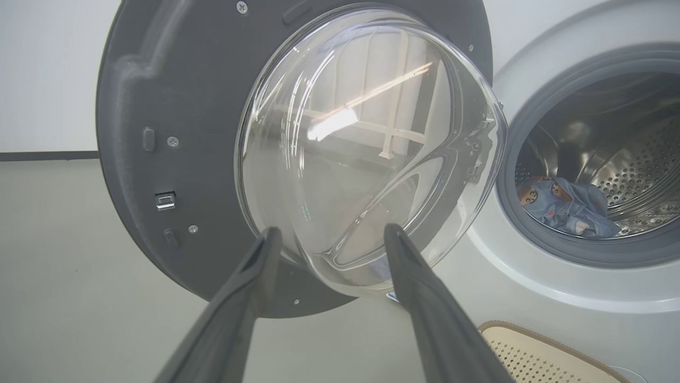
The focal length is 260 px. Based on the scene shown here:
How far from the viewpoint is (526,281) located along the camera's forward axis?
18.91 inches

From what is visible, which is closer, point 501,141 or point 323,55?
point 323,55

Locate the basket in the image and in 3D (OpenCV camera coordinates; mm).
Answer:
[537, 356], at (374, 322, 476)

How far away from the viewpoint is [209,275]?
249 mm

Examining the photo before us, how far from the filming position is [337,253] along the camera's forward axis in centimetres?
23.4

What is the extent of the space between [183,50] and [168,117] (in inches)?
1.91

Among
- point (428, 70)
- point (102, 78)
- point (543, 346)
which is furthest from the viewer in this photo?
point (543, 346)

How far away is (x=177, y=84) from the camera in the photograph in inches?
7.25

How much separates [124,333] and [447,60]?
2.592ft

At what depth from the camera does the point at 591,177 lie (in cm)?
64.4

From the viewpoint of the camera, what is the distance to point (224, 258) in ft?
0.819

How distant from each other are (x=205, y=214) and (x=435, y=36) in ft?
0.818

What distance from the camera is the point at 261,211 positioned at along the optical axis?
0.771ft

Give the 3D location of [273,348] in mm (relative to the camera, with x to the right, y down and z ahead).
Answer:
(-143, 352, 559)

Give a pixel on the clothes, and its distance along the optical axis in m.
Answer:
(569, 210), 0.503 m

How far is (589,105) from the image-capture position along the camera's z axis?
581mm

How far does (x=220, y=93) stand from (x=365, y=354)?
0.588 metres

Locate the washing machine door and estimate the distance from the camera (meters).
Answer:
[175,96], 0.186 meters

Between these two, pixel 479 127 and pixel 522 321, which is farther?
pixel 522 321

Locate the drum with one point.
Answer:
(637,160)

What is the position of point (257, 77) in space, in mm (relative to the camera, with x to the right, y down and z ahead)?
(-65, -86, 205)
